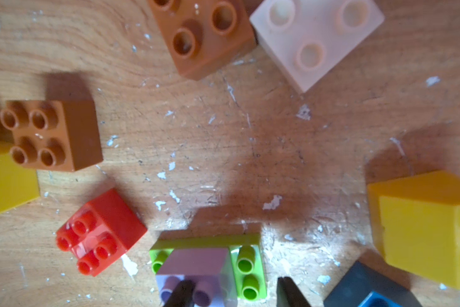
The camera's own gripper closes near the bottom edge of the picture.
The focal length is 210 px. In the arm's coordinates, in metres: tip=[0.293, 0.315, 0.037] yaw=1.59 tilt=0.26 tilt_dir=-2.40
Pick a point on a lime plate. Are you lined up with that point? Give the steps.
Lime plate: at (248, 269)
Spot straight below the gripper: (240, 272)
Offset right in the image ≈ 0.004 m
Offset up in the image ≈ 0.001 m
Image right, in the arm's axes = (cos(yaw), sin(yaw)) = (cos(1.59), sin(1.59)) = (-0.019, 1.000)
Image up, in the arm's axes = (-sin(yaw), cos(yaw)) = (-1.000, -0.019)
Move = offset right × image right + offset up × image up = 0.004 × (-0.019, 1.000) + 0.001 × (-1.000, -0.019) = (-0.001, 0.004) m
Goal = tip + move = (0.293, 0.315) + (-0.001, 0.004) = (0.292, 0.319) m
Distance to move = √((-0.001)² + 0.004²) = 0.004 m
Lined up (within 0.02 m)? 0.004 < 0.02, so yes
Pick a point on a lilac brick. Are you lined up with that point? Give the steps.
Lilac brick: at (198, 263)
Spot straight below the gripper: (240, 272)
Offset right in the image ≈ -0.019 m
Offset up in the image ≈ 0.008 m
Image right, in the arm's axes = (cos(yaw), sin(yaw)) = (cos(1.59), sin(1.59)) = (-0.019, 1.000)
Image up, in the arm's axes = (-sin(yaw), cos(yaw)) = (-1.000, -0.019)
Move = offset right × image right + offset up × image up = -0.019 × (-0.019, 1.000) + 0.008 × (-1.000, -0.019) = (-0.008, -0.019) m
Goal = tip + move = (0.293, 0.315) + (-0.008, -0.019) = (0.285, 0.296) m
Distance to move = √((-0.008)² + (-0.019)²) = 0.021 m
Lined up (within 0.02 m)? 0.021 ≥ 0.02, so no
